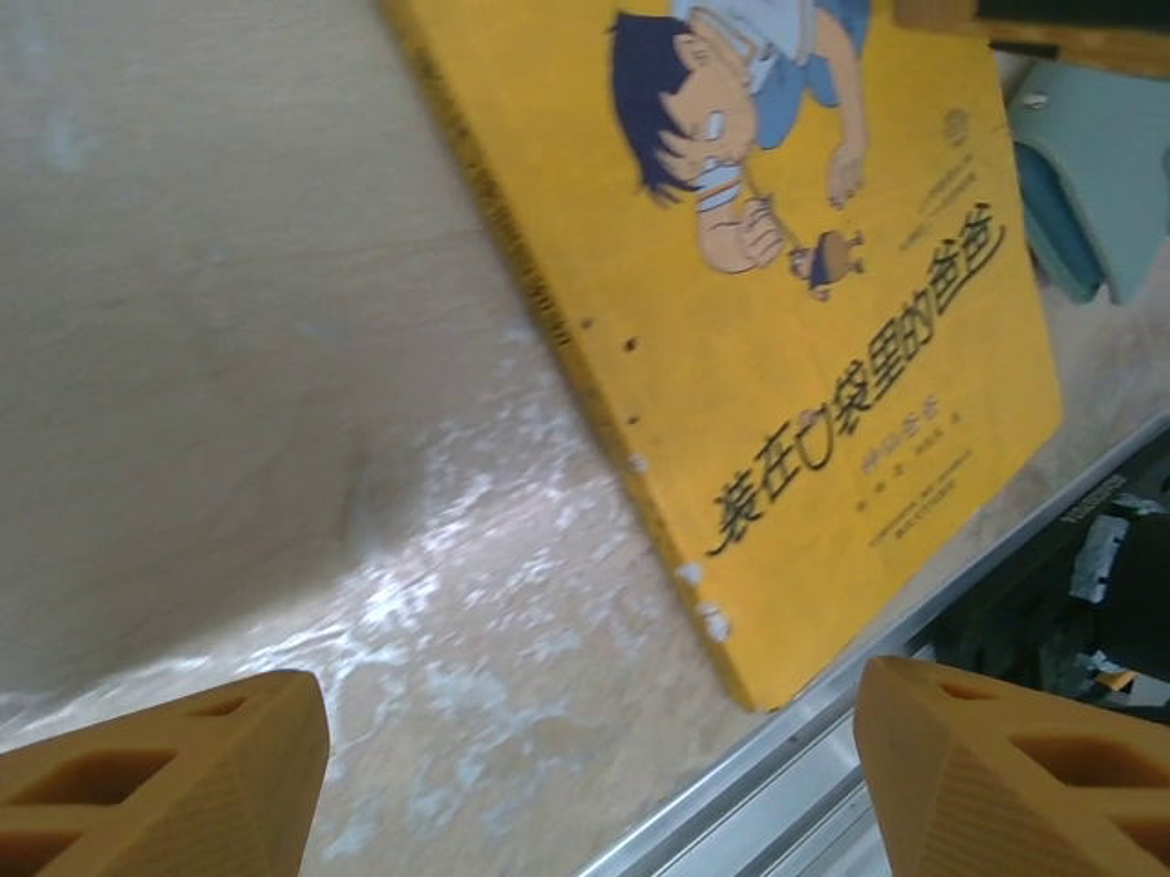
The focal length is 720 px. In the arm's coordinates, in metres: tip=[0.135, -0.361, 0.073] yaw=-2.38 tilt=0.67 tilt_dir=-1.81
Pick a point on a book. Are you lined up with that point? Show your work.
Book: pixel (788, 311)
Spot straight below the gripper: (429, 585)
Offset right in the image ~ 0.084 m
Offset up in the image ~ 0.055 m
Image right, in the arm's axes = (cos(yaw), sin(yaw)) = (cos(-2.38), sin(-2.38)) = (-0.724, -0.690)
Image up, in the arm's axes = (-sin(yaw), cos(yaw)) = (0.690, -0.724)
Move = offset right * image right + offset up * image up = 0.084 * (-0.724, -0.690) + 0.055 * (0.690, -0.724) = (-0.023, -0.098) m
Goal = tip + move = (0.135, -0.361) + (-0.023, -0.098) = (0.112, -0.459) m
Distance to move = sqrt((-0.023)**2 + (-0.098)**2) = 0.101 m
Lined up (within 0.02 m)? 0.101 >= 0.02, so no
